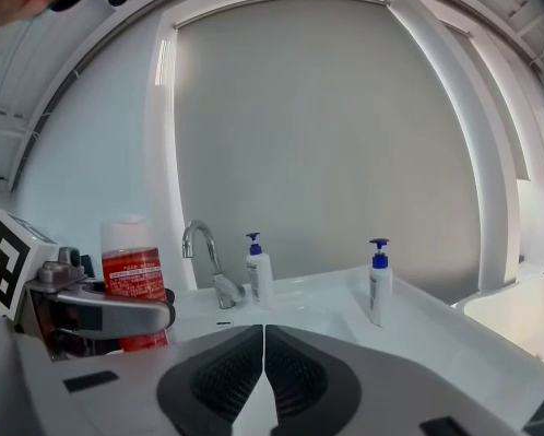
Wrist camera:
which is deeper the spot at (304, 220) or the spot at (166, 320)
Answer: spot at (304, 220)
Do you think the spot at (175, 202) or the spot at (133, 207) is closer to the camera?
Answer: spot at (133, 207)
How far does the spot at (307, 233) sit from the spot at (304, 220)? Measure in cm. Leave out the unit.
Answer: 4.9
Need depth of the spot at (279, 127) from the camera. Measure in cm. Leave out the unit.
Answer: 60.8
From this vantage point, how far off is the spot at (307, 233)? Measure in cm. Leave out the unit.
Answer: 59.4
